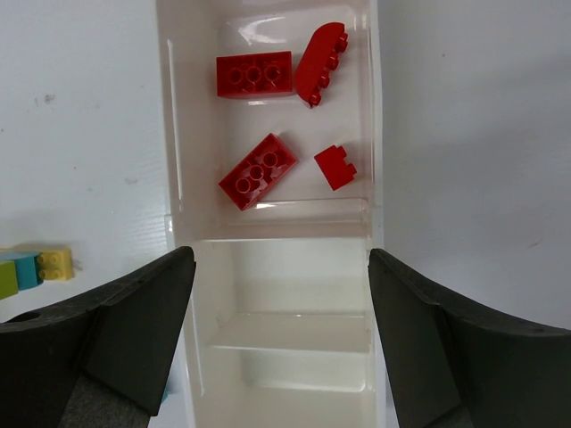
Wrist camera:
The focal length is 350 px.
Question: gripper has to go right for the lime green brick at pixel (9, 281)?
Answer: nope

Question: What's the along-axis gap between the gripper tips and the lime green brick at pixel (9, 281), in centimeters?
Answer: 7.1 centimeters

